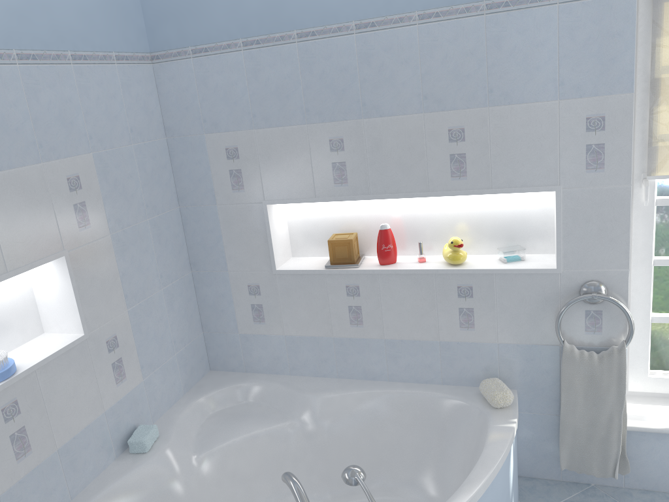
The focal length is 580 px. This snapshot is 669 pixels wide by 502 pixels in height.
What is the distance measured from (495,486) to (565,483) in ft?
2.21

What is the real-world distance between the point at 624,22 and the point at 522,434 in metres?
1.73

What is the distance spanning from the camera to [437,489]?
2516 mm

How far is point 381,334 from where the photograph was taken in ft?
8.79

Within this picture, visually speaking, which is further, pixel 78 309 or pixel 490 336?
pixel 490 336

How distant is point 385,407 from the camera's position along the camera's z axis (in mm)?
2649

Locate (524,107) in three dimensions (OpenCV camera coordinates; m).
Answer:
(0.72, -0.54, 2.20)

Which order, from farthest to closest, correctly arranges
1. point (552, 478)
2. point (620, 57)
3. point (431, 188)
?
point (552, 478) > point (431, 188) > point (620, 57)

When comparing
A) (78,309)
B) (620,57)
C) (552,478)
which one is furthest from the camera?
(552,478)

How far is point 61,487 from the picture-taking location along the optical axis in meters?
2.11

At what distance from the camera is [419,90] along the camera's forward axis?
2.30m

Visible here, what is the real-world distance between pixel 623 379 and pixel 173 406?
1974mm

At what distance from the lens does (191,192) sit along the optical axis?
278 centimetres

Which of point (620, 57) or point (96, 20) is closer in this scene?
point (620, 57)

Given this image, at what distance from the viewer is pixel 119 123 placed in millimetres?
2429

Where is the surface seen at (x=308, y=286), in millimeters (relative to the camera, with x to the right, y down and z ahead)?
(-124, 168, 2726)

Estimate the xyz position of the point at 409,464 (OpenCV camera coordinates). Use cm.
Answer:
(34, 96, 260)

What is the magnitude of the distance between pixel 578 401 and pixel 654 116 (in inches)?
46.3

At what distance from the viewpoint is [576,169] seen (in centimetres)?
220

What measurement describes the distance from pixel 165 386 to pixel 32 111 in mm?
1335

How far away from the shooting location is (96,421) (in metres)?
2.28

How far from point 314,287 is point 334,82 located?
3.04 ft
